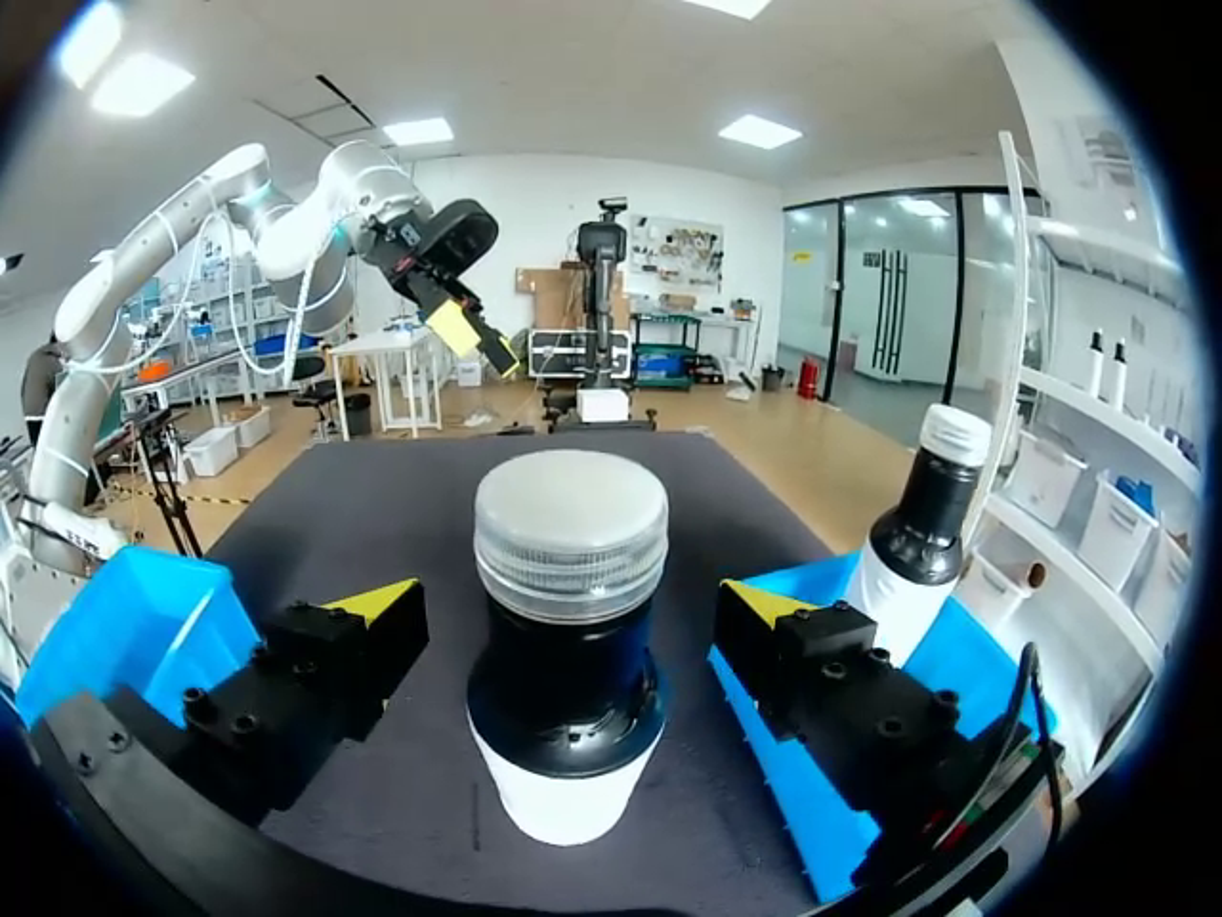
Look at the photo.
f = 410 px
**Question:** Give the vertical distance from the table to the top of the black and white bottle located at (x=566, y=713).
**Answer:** It reaches 19.7 cm.

